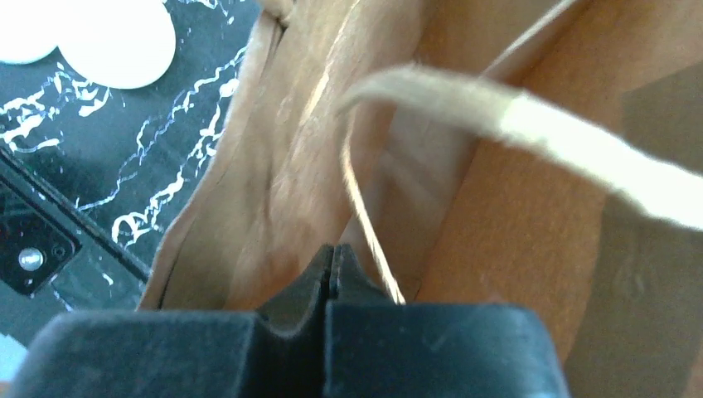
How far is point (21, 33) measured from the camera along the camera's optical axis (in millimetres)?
303

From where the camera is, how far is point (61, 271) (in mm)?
344

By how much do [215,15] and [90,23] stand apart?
10.2 centimetres

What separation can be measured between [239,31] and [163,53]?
0.236 feet

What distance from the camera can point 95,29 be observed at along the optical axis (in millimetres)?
303

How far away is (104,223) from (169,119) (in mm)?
119

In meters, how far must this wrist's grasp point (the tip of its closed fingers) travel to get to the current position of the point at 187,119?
0.266

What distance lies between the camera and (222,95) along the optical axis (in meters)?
0.347

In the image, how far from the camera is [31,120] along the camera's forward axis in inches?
13.01

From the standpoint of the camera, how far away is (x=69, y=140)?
0.336m

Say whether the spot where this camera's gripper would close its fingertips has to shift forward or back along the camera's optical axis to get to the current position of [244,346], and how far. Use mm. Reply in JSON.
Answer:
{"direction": "back", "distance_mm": 117}

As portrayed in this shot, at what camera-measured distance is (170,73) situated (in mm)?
340

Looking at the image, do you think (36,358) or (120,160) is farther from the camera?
(120,160)

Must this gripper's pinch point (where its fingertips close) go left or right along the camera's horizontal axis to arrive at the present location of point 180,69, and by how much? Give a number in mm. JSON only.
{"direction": "left", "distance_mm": 156}

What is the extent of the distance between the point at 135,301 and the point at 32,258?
100 mm

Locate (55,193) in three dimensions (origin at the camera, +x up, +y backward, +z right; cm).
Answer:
(0.9, -33.8, -28.2)

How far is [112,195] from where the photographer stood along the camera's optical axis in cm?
34.4

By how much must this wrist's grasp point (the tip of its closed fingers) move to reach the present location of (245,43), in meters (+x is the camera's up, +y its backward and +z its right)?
(0.171, -0.196, -0.095)

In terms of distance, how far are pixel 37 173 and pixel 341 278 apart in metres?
0.381

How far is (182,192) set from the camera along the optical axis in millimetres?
350

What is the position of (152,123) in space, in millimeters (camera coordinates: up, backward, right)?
(76, -342, -191)

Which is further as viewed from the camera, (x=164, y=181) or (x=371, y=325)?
(x=164, y=181)

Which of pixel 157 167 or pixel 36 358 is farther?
pixel 157 167

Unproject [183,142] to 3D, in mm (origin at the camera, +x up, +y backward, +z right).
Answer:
(59, -347, -163)

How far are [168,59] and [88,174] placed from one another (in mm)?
135
